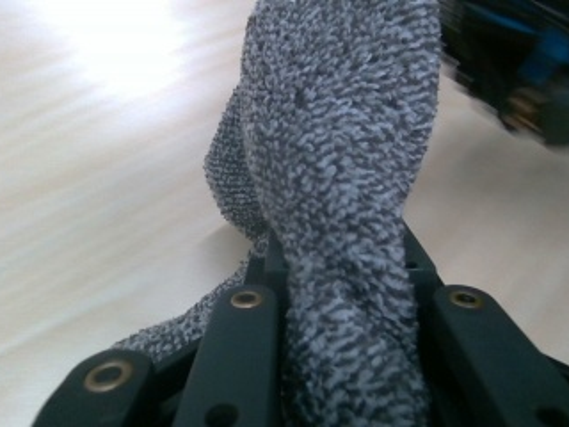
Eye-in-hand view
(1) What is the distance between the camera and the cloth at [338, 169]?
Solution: 7.6 cm
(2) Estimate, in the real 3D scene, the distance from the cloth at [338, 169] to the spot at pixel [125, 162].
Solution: 14.3 cm
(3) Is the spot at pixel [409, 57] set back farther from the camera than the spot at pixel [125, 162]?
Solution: no
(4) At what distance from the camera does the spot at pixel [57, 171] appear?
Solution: 18.1 cm
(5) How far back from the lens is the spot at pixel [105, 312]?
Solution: 15.2 cm
